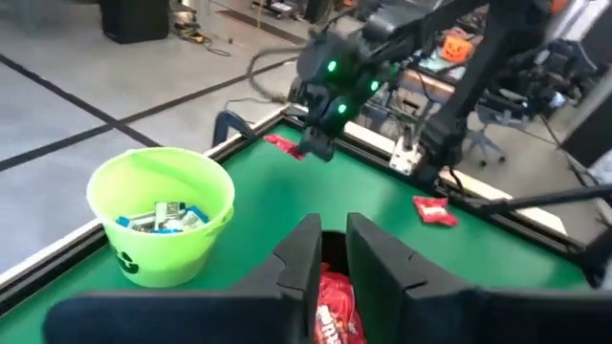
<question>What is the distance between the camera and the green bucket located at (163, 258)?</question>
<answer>Close to 1.0 feet.</answer>
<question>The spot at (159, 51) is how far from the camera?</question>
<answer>It's 10.4 feet away.</answer>
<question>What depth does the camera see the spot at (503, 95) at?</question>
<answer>Approximately 5.6 feet.</answer>
